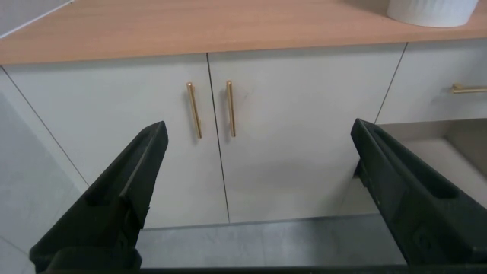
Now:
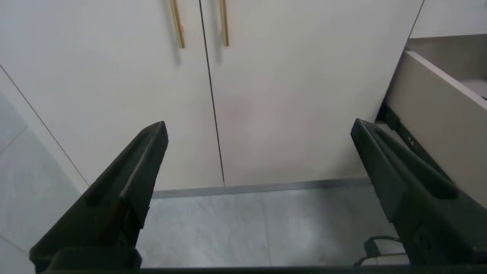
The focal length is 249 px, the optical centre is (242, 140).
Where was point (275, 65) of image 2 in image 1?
[270, 143]
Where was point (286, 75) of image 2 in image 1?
[279, 148]
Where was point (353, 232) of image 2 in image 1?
[337, 261]
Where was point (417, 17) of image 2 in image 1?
[380, 110]
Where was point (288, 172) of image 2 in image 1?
[283, 211]
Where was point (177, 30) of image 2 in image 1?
[196, 128]
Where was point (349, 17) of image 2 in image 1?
[328, 112]
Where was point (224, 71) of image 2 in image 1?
[230, 148]
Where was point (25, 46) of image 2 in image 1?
[80, 136]
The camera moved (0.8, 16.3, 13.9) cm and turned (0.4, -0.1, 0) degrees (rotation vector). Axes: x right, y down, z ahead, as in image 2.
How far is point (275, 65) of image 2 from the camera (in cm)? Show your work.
Match in image 1: (270, 143)
Lens distortion: small
With the camera's turn undone = (270, 143) rotated by (-0.4, 0.1, 0) degrees = (270, 145)
Disparity in y = 145 - 65 = 80 px
Pixels from centre = 145 - 140 = 5 px
Depth = (focal length * move down - pixels from centre * move ahead) / disparity = (249 * 16.3 - 5 * 13.9) / 80 = (4058.7 - 69.5) / 80 = 3989.2 / 80 = 49.9 cm
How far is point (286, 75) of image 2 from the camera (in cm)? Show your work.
Match in image 1: (279, 148)
Lens distortion: small
With the camera's turn undone = (279, 148) rotated by (-0.4, 0.1, 0) degrees = (279, 150)
Disparity in y = 150 - 75 = 75 px
Pixels from centre = 150 - 140 = 10 px
Depth = (focal length * move down - pixels from centre * move ahead) / disparity = (249 * 16.3 - 10 * 13.9) / 75 = (4058.7 - 139) / 75 = 3919.7 / 75 = 52.3 cm
